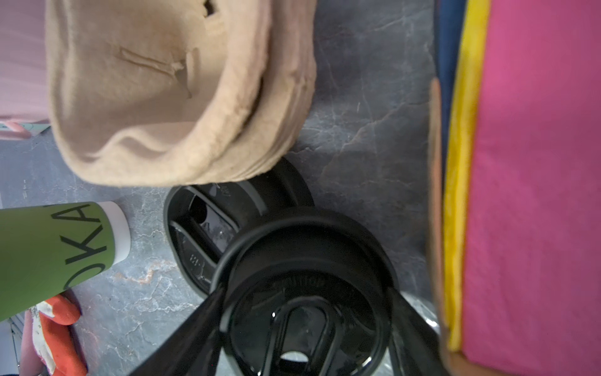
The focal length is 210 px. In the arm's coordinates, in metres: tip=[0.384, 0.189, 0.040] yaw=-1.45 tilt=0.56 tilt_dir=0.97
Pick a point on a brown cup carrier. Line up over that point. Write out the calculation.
Brown cup carrier: pixel (182, 82)
Going straight down, the gripper lands at: (324, 272)
Gap right in the picture ~ -0.062 m
Gap up in the picture ~ 0.094 m
Picture right, in the arm's axes = (cos(yaw), sin(yaw)) = (cos(-1.45), sin(-1.45)) = (0.121, -0.993)
Picture up, in the arm's axes = (-sin(yaw), cos(yaw)) = (0.993, 0.121)
Move = gap right * picture right + gap up * picture up = -0.062 * (0.121, -0.993) + 0.094 * (0.993, 0.121) = (0.086, 0.073) m
Target = tip + move = (0.384, 0.189) + (0.086, 0.073) = (0.470, 0.262) m
Length of the move = sqrt(0.086**2 + 0.073**2) = 0.113 m
Already lined up (within 0.02 m)? 0.113 >= 0.02, so no
